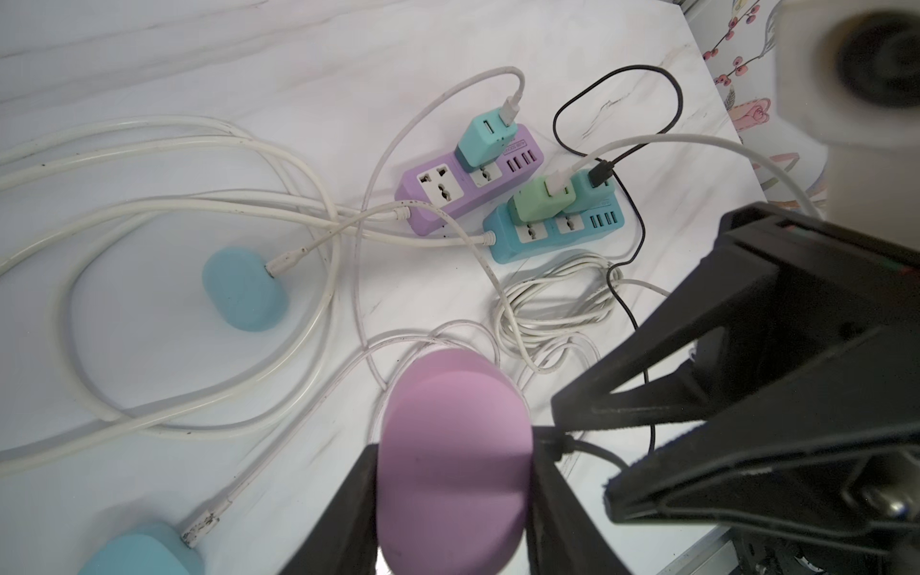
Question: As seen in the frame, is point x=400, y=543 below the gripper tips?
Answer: yes

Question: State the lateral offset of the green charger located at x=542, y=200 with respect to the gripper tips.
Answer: 7.2 cm to the right

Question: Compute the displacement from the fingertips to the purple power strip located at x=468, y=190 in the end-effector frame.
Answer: 1.2 cm to the right, 2.3 cm up, 23.8 cm forward

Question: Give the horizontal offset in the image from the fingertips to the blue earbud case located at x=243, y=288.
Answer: 14.2 cm to the left

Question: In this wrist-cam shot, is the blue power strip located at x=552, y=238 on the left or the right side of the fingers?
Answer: right

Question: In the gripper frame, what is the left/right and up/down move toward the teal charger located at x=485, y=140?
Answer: 2.4 cm to the right, 6.5 cm up

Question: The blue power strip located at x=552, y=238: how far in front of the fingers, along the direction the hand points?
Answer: 23.8 cm

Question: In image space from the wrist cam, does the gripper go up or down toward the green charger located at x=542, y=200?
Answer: up

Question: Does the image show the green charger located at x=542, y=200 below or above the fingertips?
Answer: above

